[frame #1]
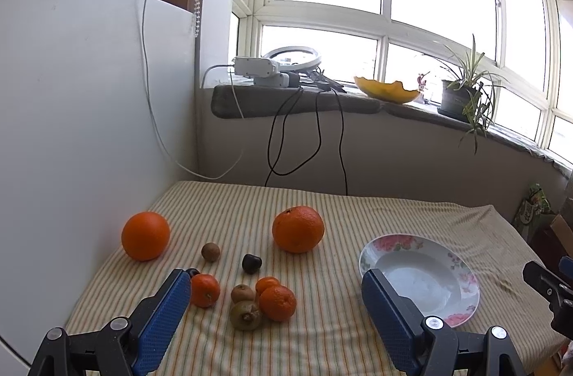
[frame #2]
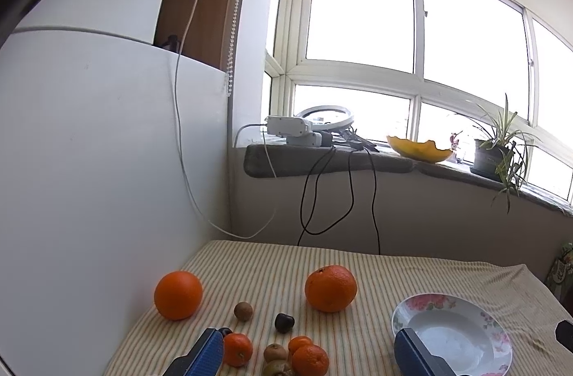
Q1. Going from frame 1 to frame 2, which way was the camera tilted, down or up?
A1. up

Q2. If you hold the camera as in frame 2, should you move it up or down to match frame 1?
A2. down

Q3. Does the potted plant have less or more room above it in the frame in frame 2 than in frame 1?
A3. more

